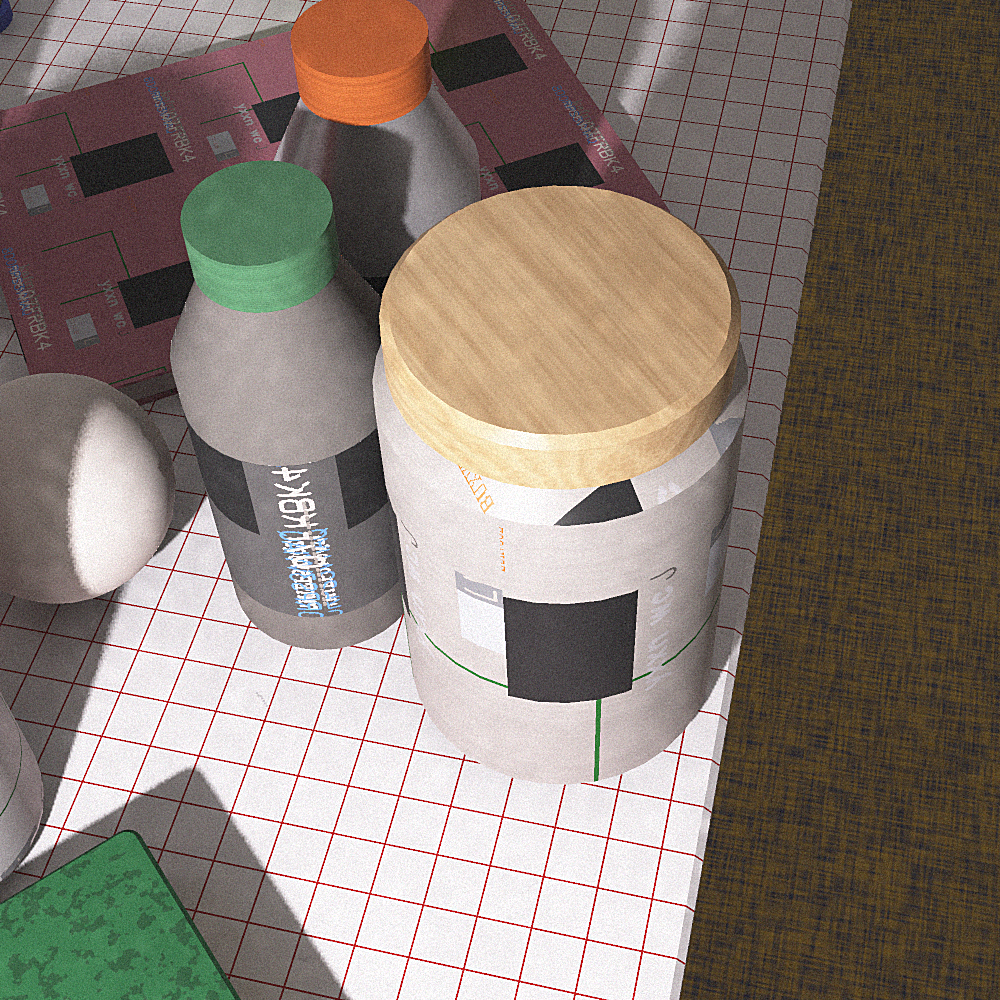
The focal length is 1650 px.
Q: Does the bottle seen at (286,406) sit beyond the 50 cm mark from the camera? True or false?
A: False.
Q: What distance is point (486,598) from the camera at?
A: 32.3 cm.
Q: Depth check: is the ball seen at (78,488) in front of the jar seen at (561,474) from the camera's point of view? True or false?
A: False.
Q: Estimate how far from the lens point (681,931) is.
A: 36.3 cm.
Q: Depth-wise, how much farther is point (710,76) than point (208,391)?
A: 19.6 cm.
